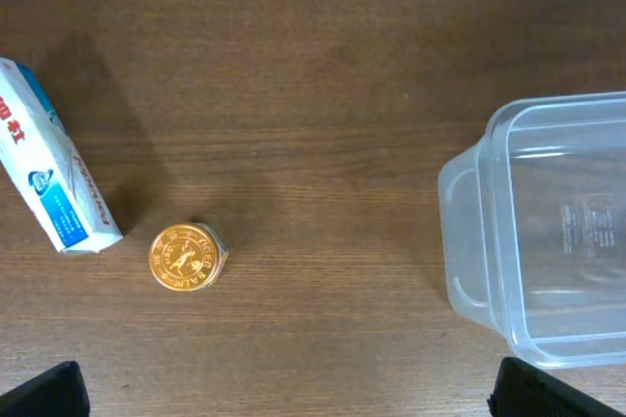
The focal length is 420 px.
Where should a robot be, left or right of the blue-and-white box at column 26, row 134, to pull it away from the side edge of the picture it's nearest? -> right
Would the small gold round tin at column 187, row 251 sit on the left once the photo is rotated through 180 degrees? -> no
